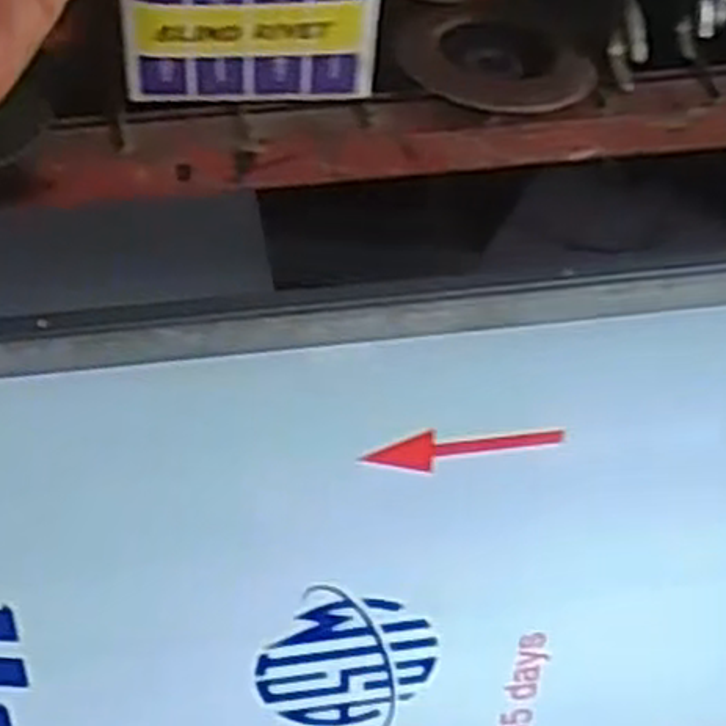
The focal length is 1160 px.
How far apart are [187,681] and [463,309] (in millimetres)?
669

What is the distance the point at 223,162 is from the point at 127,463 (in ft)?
2.16

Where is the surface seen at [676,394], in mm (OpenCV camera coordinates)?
(287, 31, 1091)

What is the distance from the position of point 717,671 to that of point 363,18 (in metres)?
0.81

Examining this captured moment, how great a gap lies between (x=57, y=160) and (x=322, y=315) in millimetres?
148

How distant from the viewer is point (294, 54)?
21.03 inches

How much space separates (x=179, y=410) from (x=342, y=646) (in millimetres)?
465

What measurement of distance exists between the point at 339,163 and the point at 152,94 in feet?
0.30

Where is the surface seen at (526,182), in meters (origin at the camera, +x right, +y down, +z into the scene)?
(0.142, -0.156, 1.050)

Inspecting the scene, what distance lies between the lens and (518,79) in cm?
57.3

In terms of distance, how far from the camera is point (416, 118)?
1.816 feet

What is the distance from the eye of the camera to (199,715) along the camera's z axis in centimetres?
111.2

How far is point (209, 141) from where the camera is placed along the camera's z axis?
0.53 metres

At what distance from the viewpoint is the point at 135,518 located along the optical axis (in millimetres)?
1147

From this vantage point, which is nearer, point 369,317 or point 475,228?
point 369,317

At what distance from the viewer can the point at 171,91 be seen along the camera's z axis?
540mm

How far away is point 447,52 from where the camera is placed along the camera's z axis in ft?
1.91

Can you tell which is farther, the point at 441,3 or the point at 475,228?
the point at 475,228

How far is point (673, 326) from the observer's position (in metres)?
1.06

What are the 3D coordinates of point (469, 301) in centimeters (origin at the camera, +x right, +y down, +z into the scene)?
(5.3, -3.0, 59.9)
